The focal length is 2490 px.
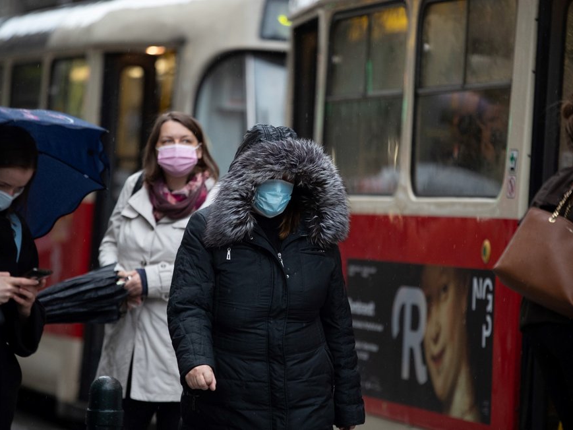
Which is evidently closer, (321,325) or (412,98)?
(321,325)

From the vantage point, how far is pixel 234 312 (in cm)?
816

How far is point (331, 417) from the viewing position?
8.31 m

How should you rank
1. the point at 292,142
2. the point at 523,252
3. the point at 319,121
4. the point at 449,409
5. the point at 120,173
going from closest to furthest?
the point at 292,142 < the point at 523,252 < the point at 449,409 < the point at 319,121 < the point at 120,173

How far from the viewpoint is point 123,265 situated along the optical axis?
11.2 metres

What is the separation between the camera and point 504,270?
1013 centimetres

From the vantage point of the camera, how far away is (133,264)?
11107 mm

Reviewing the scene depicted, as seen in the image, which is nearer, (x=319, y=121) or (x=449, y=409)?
(x=449, y=409)

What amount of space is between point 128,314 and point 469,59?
2533 millimetres

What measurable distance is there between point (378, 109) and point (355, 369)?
18.1 ft

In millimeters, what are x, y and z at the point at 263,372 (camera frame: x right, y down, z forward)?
(-75, 509, 8054)

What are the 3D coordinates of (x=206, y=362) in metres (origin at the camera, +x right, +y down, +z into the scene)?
(-0.26, 0.47, 7.96)

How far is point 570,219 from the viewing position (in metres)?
9.96

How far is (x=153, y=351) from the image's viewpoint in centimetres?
1075

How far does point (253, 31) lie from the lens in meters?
18.2

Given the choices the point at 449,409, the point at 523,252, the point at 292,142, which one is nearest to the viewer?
the point at 292,142

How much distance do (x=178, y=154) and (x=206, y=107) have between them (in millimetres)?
7316

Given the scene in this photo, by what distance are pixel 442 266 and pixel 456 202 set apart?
0.35 metres

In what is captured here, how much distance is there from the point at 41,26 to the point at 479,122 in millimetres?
9534

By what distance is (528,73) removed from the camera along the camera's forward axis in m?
11.6

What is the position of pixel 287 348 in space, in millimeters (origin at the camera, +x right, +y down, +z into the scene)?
(2, 435, 8117)

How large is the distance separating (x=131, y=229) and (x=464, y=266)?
2013 millimetres

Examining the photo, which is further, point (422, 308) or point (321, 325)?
point (422, 308)
